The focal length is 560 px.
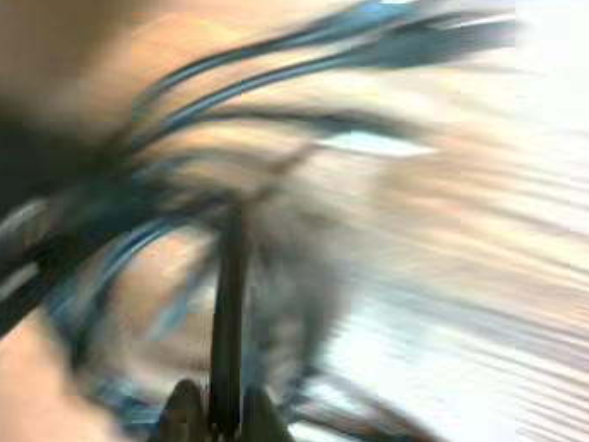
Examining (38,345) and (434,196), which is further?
(38,345)

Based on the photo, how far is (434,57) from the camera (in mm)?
186

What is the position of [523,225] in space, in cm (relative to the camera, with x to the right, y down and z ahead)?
(7.4, 0.1, 19.0)

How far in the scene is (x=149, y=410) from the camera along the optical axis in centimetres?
25.1

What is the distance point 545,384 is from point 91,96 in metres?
0.20

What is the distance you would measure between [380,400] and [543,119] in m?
0.12

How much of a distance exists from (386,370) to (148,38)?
0.520 feet

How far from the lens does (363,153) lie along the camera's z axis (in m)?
0.20

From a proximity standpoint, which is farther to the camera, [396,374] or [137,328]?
[137,328]

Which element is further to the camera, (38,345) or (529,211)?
(38,345)

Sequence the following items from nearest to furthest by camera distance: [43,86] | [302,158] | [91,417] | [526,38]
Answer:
1. [526,38]
2. [302,158]
3. [43,86]
4. [91,417]

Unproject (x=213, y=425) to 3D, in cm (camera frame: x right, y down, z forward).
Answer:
(-1.1, 2.8, 7.7)

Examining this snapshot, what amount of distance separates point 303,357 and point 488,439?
72 mm

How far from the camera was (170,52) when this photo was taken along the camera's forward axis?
0.696 feet

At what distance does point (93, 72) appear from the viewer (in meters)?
0.23

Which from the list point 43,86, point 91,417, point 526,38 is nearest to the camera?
point 526,38

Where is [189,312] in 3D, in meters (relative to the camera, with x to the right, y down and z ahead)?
(-0.044, 0.038, 0.228)

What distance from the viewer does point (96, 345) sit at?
25.1 cm

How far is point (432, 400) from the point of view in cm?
21.3

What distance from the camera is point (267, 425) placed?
77 millimetres

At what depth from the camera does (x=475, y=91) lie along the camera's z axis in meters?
0.18

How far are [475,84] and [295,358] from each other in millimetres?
119

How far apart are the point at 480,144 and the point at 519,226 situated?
1.18 inches
